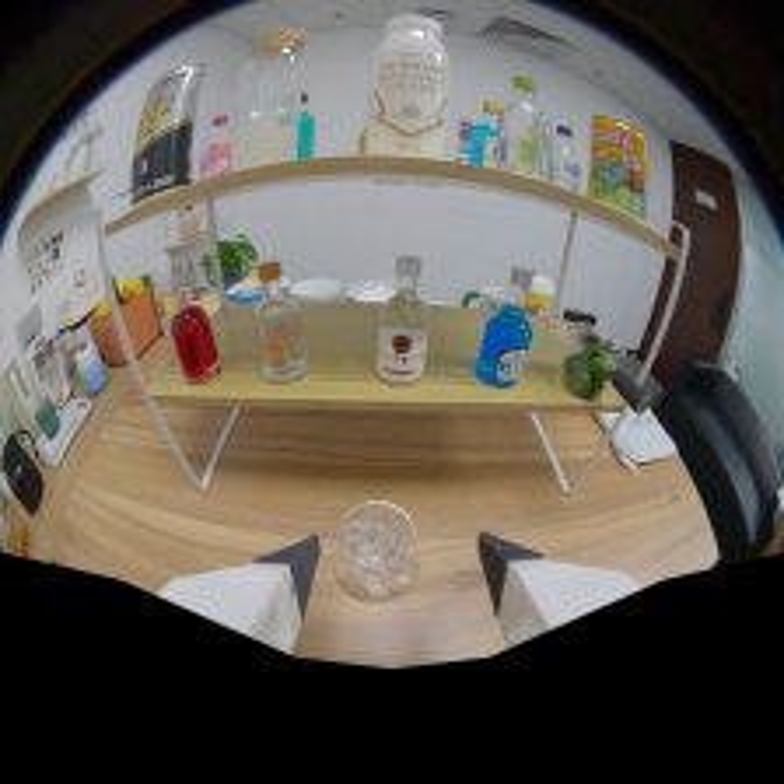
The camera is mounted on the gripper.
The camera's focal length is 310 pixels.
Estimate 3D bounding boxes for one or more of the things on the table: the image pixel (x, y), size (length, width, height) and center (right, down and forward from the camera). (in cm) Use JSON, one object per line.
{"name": "clear glass cup", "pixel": [376, 561], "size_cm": [7.5, 7.3, 7.5], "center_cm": [-1.2, 15.1, 24.8]}

